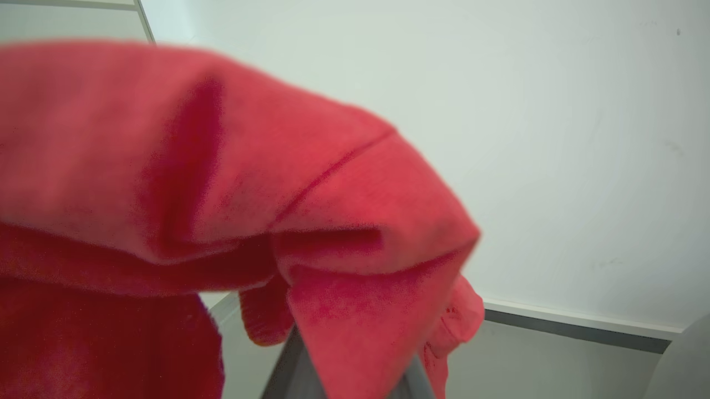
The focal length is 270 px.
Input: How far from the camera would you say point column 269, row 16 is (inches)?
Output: 24 inches
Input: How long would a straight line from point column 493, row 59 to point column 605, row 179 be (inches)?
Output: 11 inches
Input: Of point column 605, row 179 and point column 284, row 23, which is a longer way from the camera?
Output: Point column 284, row 23
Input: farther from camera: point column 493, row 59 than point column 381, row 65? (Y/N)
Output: N
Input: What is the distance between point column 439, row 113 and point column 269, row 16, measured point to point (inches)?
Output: 18 inches
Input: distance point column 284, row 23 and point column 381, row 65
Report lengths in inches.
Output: 10 inches
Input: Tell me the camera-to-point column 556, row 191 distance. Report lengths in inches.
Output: 19 inches
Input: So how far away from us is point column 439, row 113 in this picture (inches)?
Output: 21 inches
